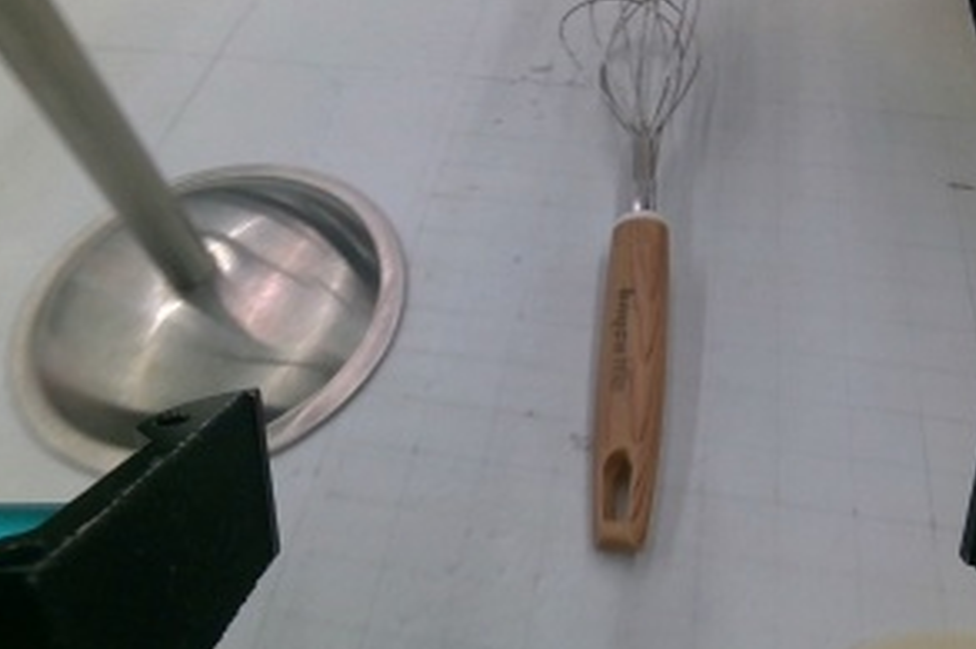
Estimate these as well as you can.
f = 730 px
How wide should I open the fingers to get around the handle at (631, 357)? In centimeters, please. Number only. 2.1
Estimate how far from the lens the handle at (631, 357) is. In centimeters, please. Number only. 23.5
